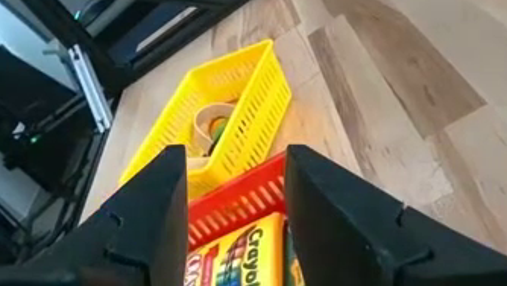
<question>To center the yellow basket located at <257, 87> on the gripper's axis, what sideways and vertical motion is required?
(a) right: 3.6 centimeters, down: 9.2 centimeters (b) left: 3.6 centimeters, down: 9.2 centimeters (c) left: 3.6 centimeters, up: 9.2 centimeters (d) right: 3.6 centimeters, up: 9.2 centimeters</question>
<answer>a</answer>
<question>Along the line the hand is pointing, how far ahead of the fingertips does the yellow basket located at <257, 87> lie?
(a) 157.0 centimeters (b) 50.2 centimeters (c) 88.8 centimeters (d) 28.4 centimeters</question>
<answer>d</answer>
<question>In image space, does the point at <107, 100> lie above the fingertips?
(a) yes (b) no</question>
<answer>a</answer>
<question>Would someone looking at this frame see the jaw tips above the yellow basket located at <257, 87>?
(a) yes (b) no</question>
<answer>b</answer>
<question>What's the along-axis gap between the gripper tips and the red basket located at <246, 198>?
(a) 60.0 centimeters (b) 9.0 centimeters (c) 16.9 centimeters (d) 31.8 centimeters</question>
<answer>c</answer>
